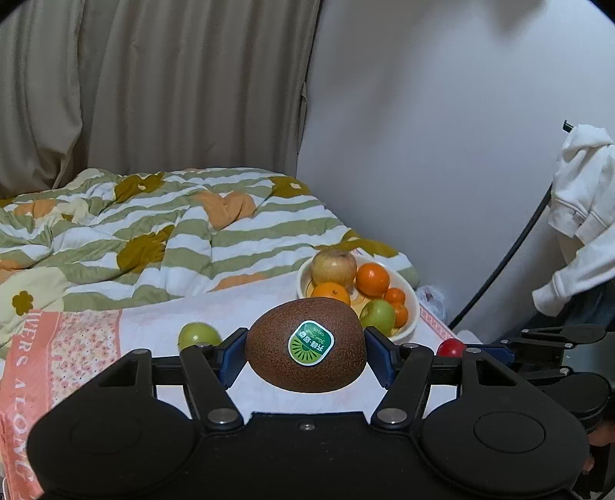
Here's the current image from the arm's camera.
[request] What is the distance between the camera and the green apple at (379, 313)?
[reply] 38.3 cm
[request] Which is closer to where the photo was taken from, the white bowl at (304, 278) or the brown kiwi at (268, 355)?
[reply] the brown kiwi
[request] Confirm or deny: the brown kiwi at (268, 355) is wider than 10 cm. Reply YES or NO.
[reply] NO
